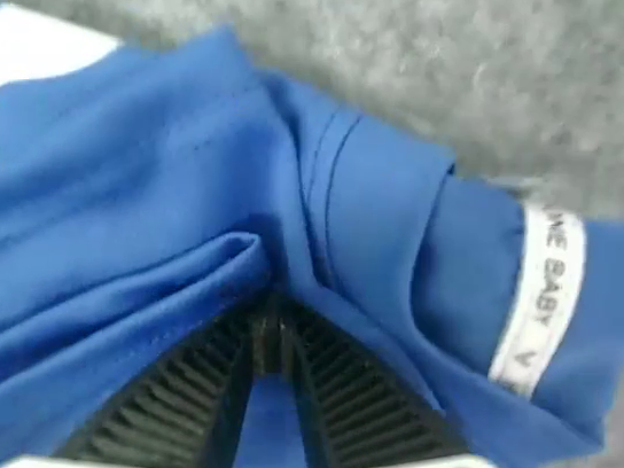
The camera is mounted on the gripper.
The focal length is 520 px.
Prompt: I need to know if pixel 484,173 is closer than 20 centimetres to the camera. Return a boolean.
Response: True

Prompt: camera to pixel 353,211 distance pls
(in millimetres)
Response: It's 106 millimetres away.

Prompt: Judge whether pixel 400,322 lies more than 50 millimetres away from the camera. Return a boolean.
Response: True

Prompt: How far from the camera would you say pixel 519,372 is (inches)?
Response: Estimated at 4.1 inches.

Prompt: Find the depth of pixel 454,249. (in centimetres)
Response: Pixel 454,249 sits about 10.2 centimetres away.

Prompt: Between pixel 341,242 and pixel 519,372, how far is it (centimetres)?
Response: 4.4 centimetres or so.

